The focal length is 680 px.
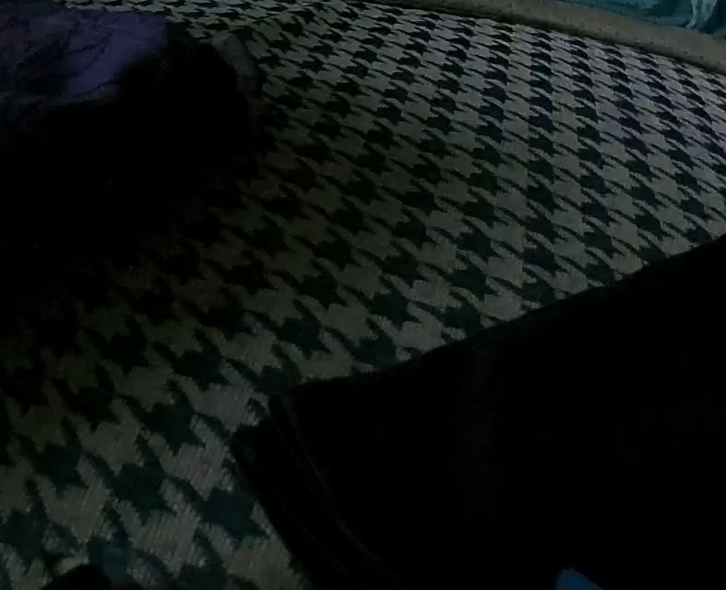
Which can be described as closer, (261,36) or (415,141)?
(415,141)

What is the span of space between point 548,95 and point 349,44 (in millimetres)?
117

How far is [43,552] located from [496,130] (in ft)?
0.867

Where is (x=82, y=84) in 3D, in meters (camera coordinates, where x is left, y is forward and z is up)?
(0.093, 0.209, 0.074)

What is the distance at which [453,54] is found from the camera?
0.380 m

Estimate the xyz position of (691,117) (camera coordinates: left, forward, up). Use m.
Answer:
(-0.191, 0.356, 0.110)

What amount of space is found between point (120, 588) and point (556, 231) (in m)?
0.203

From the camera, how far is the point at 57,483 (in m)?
0.156

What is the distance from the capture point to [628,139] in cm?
32.5

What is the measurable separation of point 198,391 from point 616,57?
36.3 cm

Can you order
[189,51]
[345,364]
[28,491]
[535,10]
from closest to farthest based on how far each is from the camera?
[28,491], [345,364], [189,51], [535,10]

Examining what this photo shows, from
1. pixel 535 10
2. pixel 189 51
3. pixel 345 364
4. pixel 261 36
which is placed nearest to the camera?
pixel 345 364

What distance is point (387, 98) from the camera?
33.1 cm

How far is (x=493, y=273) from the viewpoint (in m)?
0.236

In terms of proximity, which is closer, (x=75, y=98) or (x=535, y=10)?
(x=75, y=98)

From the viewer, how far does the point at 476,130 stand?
1.032 feet

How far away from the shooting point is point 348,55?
367 mm

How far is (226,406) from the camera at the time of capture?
181 mm

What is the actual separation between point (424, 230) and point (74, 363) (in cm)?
13.4

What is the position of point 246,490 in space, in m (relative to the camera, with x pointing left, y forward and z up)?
(0.029, 0.162, -0.048)

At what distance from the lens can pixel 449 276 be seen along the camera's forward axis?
0.765 feet

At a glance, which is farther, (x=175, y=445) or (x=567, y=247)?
(x=567, y=247)

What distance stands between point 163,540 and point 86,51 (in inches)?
6.97
